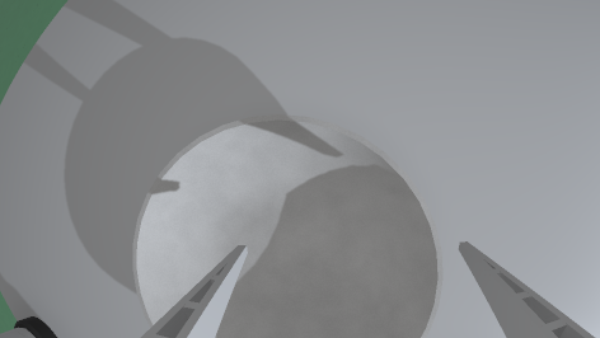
Is it the spot at pixel (65,102) or the spot at pixel (526,164) that's farther from the camera? Answer: The spot at pixel (65,102)
Is it the spot at pixel (343,169) or the spot at pixel (315,74) that's farther from the camera? Answer: The spot at pixel (315,74)
Please give distance of the spot at pixel (315,74) from the bowl located at (306,262). Answer: 120 millimetres
how far is it the spot at pixel (272,182) to the spot at pixel (343,169) Answer: 43 millimetres
